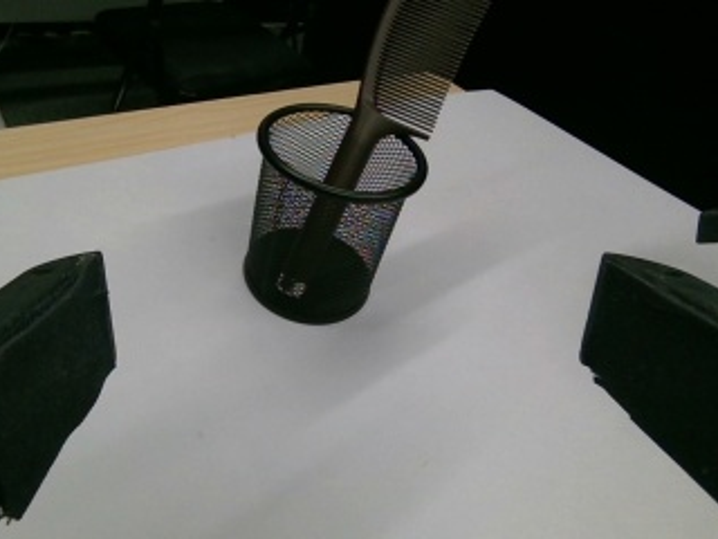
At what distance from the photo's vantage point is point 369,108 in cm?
27.4

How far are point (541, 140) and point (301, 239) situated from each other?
16.89 inches

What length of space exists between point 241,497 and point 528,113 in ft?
1.900

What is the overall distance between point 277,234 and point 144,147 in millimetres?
227

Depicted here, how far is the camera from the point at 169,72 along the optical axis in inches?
37.56

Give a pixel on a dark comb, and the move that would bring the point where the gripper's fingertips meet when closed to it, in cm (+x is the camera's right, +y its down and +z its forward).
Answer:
(409, 68), offset (2.8, -11.4, 16.2)

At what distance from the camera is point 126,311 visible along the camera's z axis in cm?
26.2

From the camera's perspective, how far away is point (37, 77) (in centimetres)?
154.0

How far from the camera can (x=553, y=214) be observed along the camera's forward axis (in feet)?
1.515

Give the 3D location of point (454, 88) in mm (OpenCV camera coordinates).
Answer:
(121, -233, 640)

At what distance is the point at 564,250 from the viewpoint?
423 millimetres

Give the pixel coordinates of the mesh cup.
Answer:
(335, 221)

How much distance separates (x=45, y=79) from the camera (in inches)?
60.94

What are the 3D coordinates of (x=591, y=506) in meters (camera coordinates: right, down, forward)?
(0.118, 0.121, 0.258)

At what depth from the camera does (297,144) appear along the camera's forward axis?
0.947 ft

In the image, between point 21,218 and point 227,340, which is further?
point 21,218

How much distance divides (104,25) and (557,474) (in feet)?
4.023

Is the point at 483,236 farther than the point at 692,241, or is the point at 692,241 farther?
the point at 692,241

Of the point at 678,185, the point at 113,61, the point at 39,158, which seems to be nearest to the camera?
the point at 39,158
